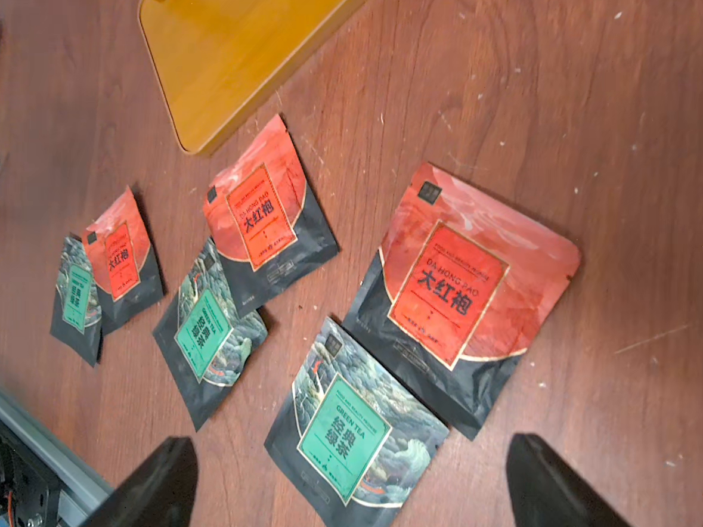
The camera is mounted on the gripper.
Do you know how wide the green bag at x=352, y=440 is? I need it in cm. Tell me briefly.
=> 7.8 cm, roughly.
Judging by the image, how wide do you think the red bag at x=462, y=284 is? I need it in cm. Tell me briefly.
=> About 7.9 cm across.
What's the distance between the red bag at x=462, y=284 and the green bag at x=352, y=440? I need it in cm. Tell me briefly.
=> That's roughly 9.7 cm.
